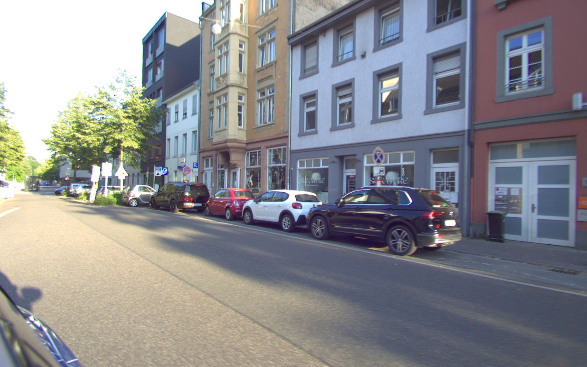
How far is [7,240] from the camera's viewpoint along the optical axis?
8465 mm

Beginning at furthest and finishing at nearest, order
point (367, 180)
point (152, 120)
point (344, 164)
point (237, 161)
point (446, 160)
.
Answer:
1. point (152, 120)
2. point (237, 161)
3. point (344, 164)
4. point (367, 180)
5. point (446, 160)

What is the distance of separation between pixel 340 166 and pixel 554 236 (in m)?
8.29

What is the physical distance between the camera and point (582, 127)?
8241mm

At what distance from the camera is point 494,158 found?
10.0 meters

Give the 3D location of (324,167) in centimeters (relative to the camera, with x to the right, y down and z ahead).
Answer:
(179, -76, 1542)

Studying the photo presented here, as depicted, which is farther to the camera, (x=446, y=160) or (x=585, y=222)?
(x=446, y=160)

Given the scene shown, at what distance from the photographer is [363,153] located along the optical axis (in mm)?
13572

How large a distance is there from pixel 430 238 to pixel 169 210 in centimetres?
1419

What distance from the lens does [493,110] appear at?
9793mm

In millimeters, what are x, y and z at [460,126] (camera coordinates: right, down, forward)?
(5937, -1874, 10561)

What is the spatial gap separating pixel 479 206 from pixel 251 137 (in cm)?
1394

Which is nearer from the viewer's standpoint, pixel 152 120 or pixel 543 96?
pixel 543 96

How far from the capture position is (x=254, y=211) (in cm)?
1225

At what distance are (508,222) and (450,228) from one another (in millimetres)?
4133

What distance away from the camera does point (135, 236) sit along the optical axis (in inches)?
369

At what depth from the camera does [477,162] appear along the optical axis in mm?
10112

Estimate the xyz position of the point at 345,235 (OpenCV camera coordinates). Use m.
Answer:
(1.56, 1.41, 8.44)

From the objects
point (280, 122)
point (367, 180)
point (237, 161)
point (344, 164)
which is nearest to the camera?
point (367, 180)

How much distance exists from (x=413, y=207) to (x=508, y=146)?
5.11 metres

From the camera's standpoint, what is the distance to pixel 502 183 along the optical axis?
32.3 feet

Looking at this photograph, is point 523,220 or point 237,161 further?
point 237,161

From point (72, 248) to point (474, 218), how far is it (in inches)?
468
